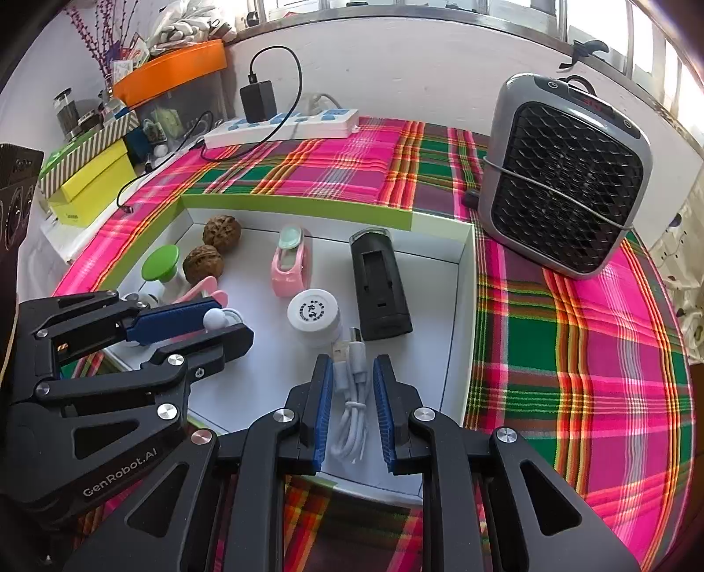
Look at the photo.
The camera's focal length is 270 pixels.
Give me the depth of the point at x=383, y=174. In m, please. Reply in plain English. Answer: The z-distance from the camera to the point at x=383, y=174 is 0.251 m.
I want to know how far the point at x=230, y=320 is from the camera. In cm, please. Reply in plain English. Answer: In camera coordinates, the point at x=230, y=320 has a depth of 13.5 cm.
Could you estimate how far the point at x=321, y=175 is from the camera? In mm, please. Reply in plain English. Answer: The point at x=321, y=175 lies at roughly 254 mm from the camera.
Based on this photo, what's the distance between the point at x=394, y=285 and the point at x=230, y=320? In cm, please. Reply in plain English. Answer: The vector from the point at x=394, y=285 to the point at x=230, y=320 has a length of 8.8 cm.
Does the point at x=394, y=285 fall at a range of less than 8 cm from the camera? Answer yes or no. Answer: No.
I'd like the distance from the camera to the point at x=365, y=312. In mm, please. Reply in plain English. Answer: The point at x=365, y=312 has a depth from the camera of 131 mm.
